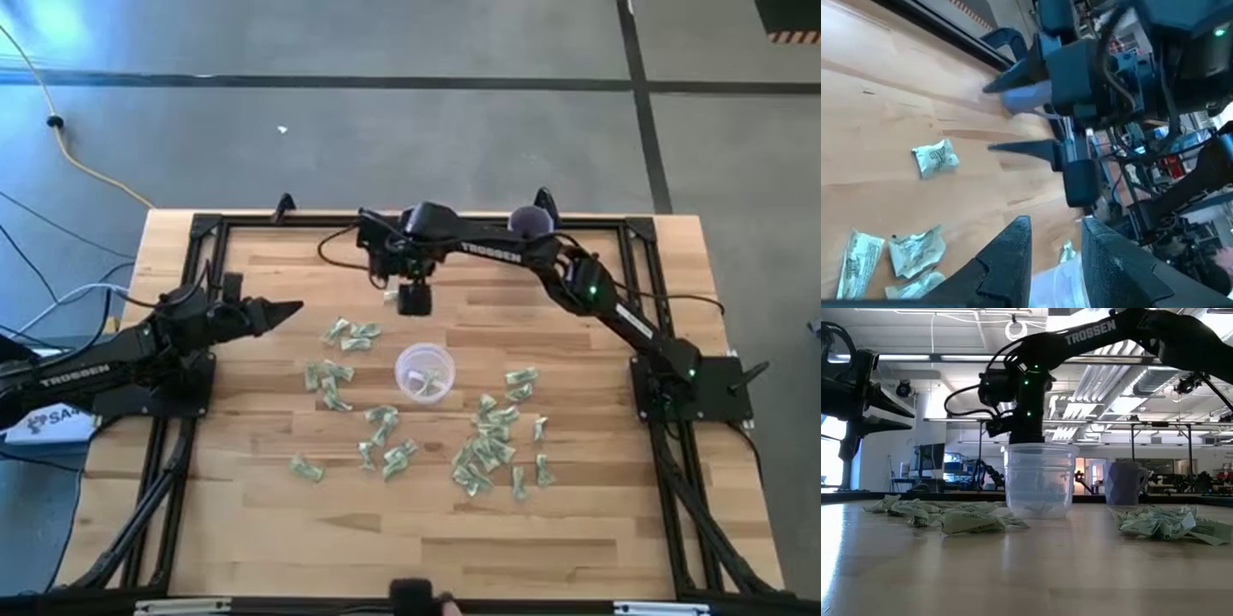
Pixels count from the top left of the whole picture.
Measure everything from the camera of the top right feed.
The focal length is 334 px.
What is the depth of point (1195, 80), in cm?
24.5
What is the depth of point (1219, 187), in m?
0.494
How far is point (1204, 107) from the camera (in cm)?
26.5
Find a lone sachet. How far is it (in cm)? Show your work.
Pixel: (935, 158)
Endpoints: (932, 144), (940, 172)
Apparent size = √((940 - 932)² + (172 - 144)²) = 29 px
Physical size ≈ 2.7 cm
Depth = focal length × physical size / apparent size = 334 × 2.7 / 29 = 31.1 cm
